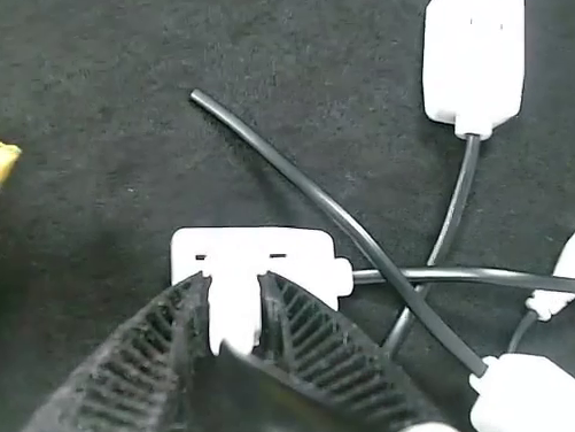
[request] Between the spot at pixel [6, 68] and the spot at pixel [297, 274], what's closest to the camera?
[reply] The spot at pixel [297, 274].
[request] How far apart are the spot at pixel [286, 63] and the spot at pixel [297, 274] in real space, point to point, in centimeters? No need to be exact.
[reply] 8 centimetres.
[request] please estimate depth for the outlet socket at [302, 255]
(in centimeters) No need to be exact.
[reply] 15 centimetres.
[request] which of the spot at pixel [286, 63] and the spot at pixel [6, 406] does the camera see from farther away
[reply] The spot at pixel [286, 63].
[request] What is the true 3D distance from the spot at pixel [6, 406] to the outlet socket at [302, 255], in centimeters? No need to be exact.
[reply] 10 centimetres.
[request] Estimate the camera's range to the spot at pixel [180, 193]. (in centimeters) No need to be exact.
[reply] 17 centimetres.
